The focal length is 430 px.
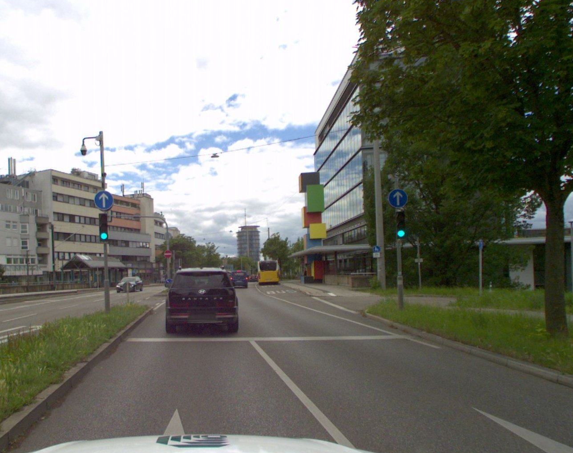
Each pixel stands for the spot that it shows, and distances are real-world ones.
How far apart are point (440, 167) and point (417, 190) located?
22.1 m

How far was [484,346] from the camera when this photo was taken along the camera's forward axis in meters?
8.52

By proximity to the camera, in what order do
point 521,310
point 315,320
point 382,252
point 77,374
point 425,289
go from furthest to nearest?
point 382,252, point 425,289, point 315,320, point 521,310, point 77,374

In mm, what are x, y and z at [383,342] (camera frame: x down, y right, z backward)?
(2474, 1932, -9692)

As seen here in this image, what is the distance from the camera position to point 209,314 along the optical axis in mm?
9726

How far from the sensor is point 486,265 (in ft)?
95.6

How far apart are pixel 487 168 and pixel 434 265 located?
2757 centimetres

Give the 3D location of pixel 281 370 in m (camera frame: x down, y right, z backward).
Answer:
(2.22, -0.11, -6.72)

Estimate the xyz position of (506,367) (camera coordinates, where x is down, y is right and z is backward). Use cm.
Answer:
(219, 326, -746)

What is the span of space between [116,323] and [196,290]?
230 centimetres

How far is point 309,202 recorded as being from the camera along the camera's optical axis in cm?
4924

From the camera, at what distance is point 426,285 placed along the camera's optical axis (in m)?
29.9

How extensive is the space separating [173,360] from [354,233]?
46405 mm

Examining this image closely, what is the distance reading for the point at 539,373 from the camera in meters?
6.97

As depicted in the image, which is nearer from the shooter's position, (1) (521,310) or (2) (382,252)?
(1) (521,310)

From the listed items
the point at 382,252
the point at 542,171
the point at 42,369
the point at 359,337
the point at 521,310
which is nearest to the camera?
the point at 42,369

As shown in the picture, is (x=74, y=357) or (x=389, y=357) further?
(x=389, y=357)

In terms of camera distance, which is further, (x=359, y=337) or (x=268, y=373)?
(x=359, y=337)

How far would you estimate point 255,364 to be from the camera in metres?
7.06

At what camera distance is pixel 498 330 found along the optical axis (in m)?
10.0

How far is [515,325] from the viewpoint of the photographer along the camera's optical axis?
35.6ft

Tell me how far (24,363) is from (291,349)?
5033mm

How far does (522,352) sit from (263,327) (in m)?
6.25
